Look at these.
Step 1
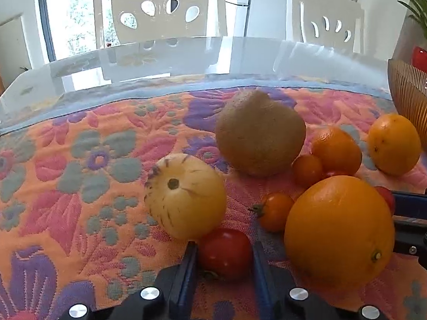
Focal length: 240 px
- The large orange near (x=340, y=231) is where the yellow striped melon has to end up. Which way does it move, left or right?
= right
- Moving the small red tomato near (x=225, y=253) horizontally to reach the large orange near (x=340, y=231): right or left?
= right
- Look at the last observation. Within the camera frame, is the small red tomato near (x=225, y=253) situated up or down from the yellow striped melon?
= down
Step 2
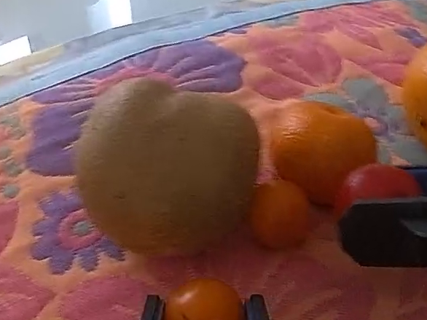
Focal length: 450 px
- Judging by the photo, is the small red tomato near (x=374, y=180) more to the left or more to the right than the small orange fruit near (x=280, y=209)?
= right
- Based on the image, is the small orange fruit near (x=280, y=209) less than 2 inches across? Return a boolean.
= True
